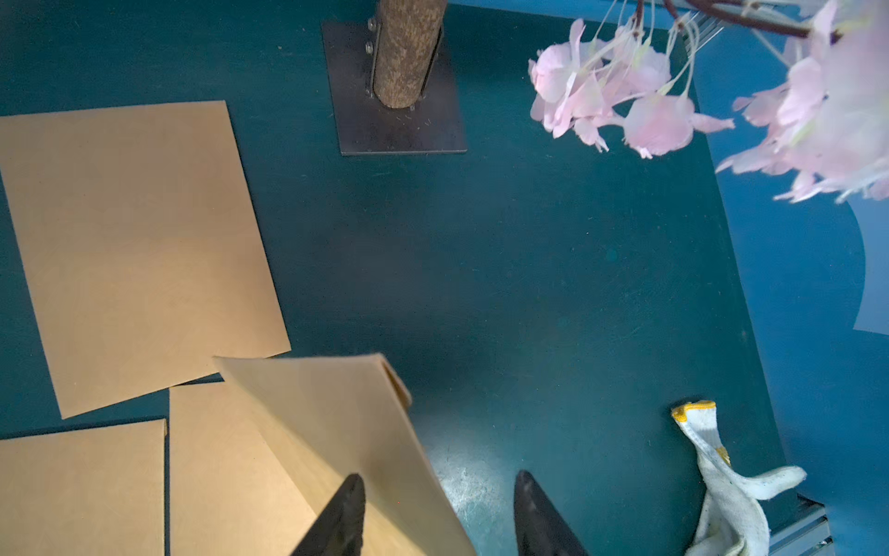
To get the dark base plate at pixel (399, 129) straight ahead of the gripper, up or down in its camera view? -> up
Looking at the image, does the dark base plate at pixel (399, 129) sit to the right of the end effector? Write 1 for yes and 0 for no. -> 0
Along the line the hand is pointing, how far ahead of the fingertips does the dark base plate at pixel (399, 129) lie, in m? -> 0.323 m
